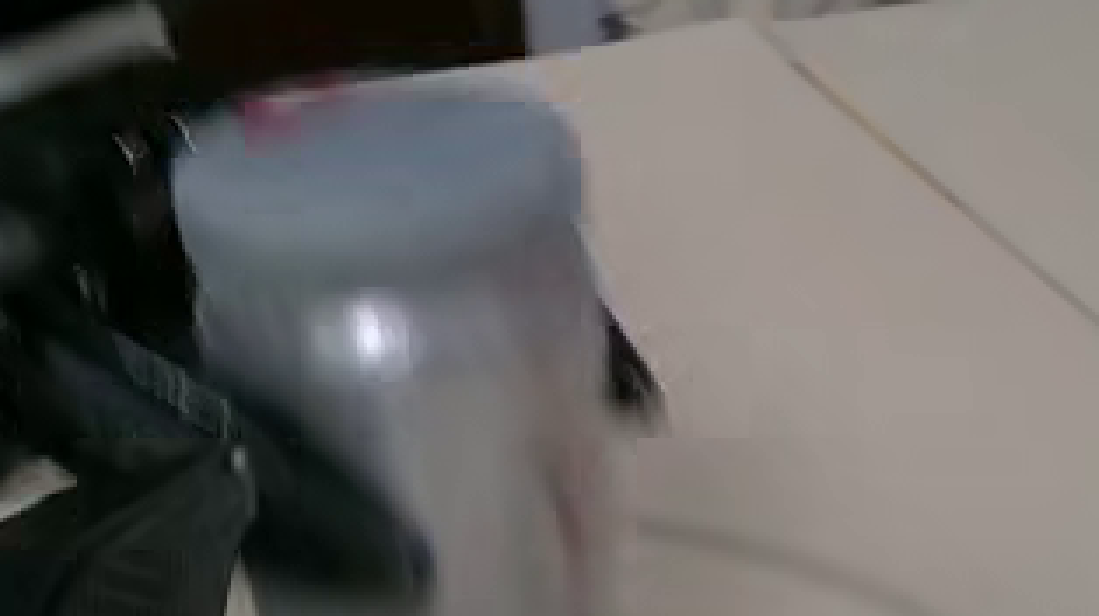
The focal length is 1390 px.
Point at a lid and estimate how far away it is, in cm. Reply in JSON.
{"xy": [383, 180], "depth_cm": 16.4}
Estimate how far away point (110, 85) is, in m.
0.21
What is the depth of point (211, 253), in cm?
16.4
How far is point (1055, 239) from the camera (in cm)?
48.3
